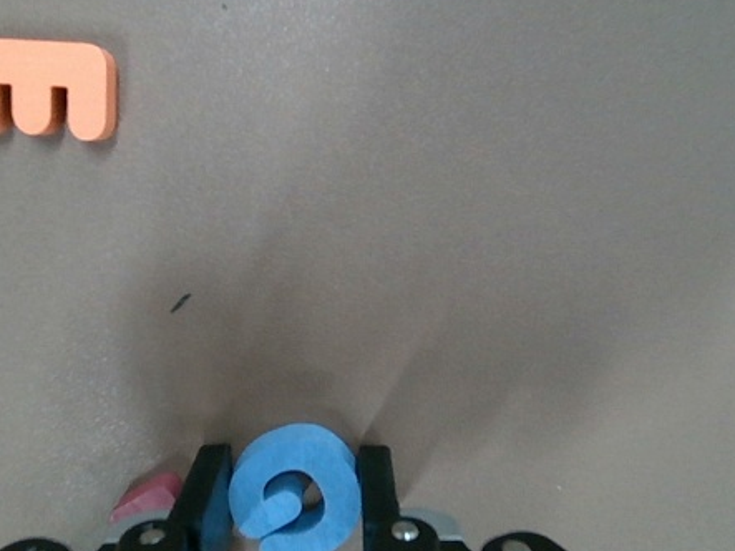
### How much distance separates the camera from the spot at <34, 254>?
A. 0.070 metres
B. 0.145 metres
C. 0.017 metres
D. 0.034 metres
B

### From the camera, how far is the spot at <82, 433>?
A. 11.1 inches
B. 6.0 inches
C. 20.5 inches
B

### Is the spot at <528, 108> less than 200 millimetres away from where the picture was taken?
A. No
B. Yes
B

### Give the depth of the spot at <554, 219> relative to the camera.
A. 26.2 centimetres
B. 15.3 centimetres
B

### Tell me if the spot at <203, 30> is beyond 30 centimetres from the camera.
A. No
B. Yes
A

